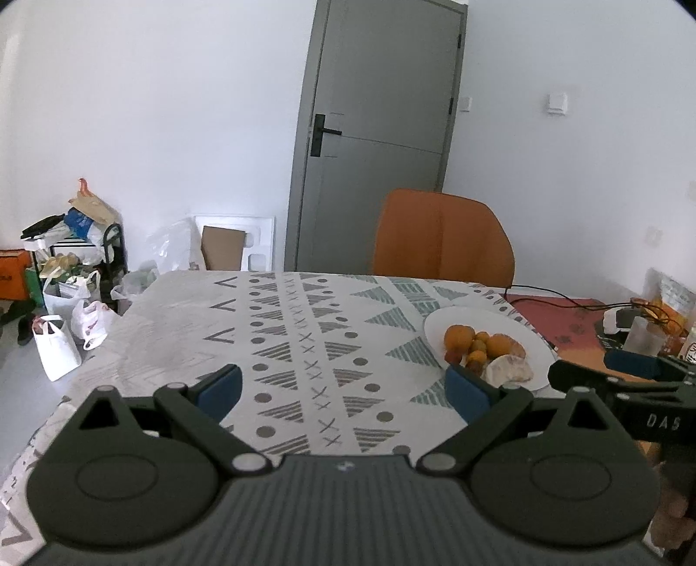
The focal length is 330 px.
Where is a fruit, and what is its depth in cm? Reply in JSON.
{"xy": [457, 337], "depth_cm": 42.4}
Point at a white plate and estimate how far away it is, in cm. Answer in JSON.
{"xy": [540, 356], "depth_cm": 41.0}
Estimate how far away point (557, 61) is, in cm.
82.2
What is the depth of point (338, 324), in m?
0.464
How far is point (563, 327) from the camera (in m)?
0.578
